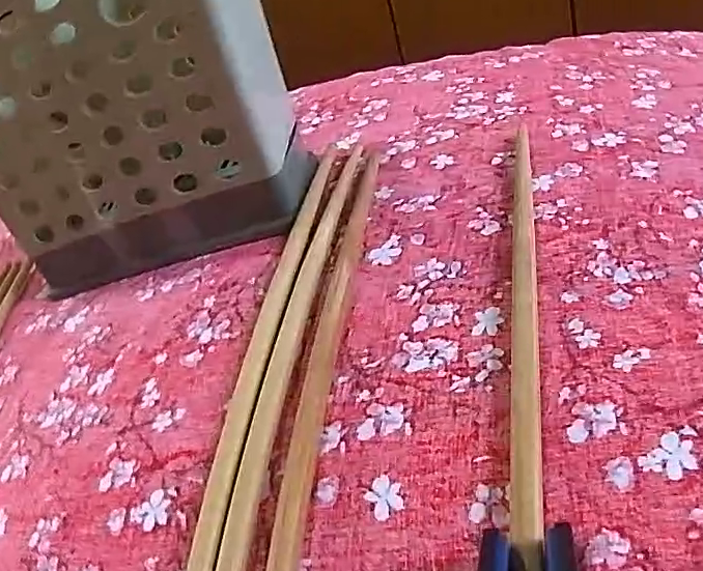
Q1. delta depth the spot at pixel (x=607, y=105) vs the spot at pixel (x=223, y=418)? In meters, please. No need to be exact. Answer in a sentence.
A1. Measured from the camera, the spot at pixel (x=607, y=105) sits behind the spot at pixel (x=223, y=418) by 0.07 m.

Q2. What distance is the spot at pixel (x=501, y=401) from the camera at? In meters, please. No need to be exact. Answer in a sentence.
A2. The spot at pixel (x=501, y=401) lies at roughly 0.15 m from the camera.

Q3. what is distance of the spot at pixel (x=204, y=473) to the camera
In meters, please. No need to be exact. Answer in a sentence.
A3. The range from the camera to the spot at pixel (x=204, y=473) is 0.16 m.

